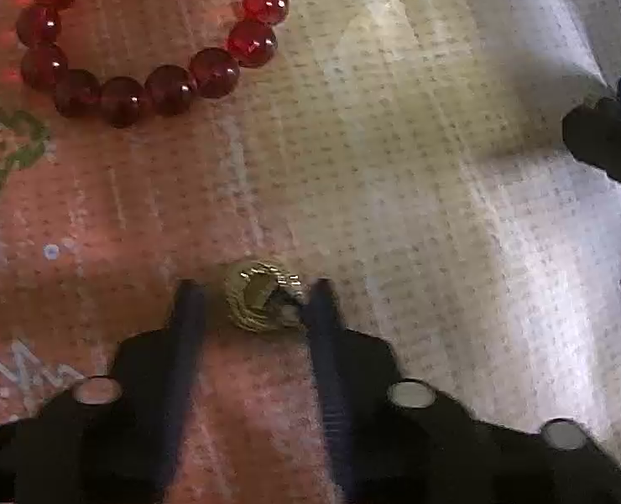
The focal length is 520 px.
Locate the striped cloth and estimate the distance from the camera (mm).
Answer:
(412,190), 139 mm

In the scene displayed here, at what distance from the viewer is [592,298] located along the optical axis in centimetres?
14.8

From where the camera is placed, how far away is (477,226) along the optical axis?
0.142 m

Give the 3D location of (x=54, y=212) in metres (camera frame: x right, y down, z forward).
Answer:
(-0.064, -0.009, 0.119)

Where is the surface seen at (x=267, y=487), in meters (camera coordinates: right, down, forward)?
(-0.010, 0.061, 0.124)

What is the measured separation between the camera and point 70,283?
4.66 inches

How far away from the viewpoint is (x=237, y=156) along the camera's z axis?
13.0cm

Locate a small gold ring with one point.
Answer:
(259,306)

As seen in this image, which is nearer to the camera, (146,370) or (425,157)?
(146,370)

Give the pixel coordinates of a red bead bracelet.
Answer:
(126, 101)

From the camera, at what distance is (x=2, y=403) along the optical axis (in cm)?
11.0

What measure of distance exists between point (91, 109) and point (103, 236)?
34 millimetres

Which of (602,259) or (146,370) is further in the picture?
(602,259)

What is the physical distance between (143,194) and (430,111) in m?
0.083

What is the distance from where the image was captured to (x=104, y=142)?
4.87 inches

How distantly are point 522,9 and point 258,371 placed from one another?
143 mm

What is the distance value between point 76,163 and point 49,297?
3.5 cm

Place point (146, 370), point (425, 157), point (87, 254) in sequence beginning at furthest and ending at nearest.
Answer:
point (425, 157), point (87, 254), point (146, 370)

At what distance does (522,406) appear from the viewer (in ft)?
0.456

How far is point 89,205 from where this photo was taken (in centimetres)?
12.1
